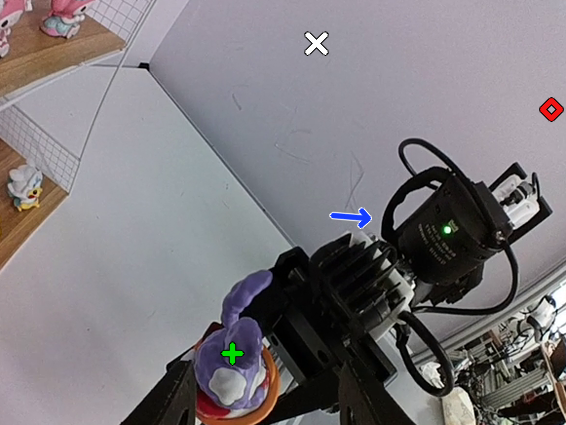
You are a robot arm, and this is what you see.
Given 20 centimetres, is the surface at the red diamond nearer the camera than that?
no
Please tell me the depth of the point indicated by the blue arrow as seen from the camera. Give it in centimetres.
69.5
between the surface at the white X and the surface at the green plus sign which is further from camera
surface at the white X
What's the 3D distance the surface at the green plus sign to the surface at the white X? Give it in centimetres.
67.3
